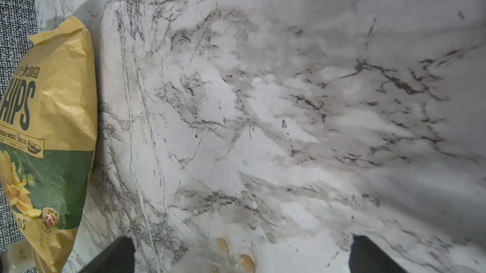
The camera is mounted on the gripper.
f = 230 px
Question: State the distance between the gripper fingertips and the yellow chips bag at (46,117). Measure in inches. Tell me briefly.
Answer: That's about 11.1 inches.

